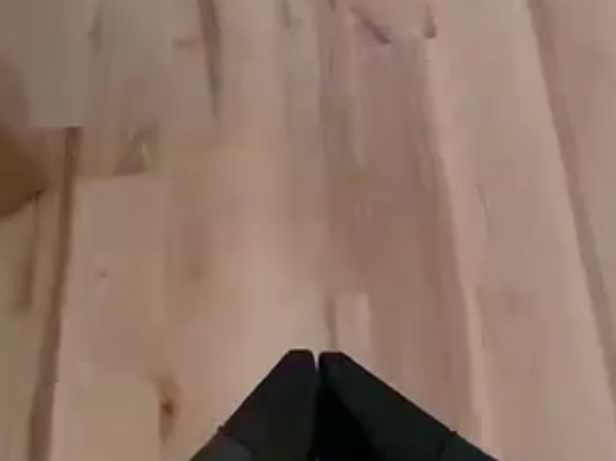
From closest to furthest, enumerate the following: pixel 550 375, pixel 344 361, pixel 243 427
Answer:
pixel 243 427 → pixel 344 361 → pixel 550 375

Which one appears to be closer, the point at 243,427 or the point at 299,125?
the point at 243,427

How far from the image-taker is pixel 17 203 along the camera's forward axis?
0.984 ft

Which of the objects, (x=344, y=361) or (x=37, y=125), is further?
(x=37, y=125)

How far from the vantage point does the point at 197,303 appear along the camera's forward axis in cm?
27.7

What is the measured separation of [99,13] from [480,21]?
0.198 metres

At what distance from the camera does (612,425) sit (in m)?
0.246

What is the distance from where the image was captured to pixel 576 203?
28.4 centimetres

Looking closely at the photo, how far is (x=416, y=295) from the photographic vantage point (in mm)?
272

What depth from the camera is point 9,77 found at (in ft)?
1.076

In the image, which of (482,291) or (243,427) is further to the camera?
(482,291)

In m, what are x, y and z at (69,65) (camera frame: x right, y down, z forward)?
(-0.125, -0.086, 0.336)

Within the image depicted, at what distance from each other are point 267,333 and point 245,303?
16 mm

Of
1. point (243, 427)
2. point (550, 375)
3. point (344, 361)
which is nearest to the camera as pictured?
point (243, 427)

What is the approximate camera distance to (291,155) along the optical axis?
304mm

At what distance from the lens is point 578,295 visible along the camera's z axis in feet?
0.878

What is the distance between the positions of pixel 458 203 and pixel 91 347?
0.559ft

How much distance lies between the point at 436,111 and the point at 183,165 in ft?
0.394

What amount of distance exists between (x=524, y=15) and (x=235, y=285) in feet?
0.629

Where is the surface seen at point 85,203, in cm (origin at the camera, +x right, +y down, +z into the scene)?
(-10.5, -1.3, 30.1)

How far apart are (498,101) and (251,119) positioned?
114mm

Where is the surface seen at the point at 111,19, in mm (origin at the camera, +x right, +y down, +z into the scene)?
(-106, -113, 347)

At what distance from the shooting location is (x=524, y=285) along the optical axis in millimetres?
271
